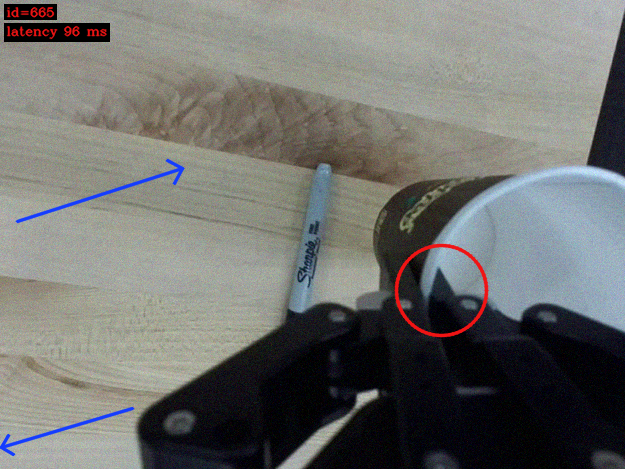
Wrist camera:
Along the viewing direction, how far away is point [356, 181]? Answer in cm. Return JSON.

{"value_cm": 28.4}

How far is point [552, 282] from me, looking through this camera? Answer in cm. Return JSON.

{"value_cm": 20.6}

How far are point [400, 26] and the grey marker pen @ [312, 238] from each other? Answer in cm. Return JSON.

{"value_cm": 13.3}

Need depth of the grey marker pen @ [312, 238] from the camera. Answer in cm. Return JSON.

{"value_cm": 27.3}

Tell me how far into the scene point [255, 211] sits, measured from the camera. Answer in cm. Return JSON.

{"value_cm": 27.6}

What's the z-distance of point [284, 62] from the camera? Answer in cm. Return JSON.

{"value_cm": 26.6}

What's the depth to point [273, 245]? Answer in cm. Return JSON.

{"value_cm": 28.1}

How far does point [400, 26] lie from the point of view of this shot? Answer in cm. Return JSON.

{"value_cm": 27.5}

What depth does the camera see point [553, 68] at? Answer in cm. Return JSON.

{"value_cm": 29.6}

